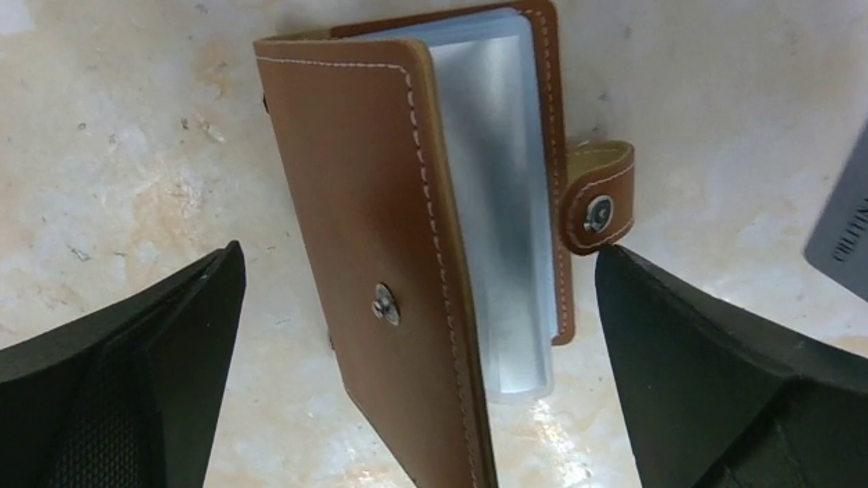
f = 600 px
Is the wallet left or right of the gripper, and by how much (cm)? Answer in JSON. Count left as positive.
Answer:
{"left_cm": 0.6}
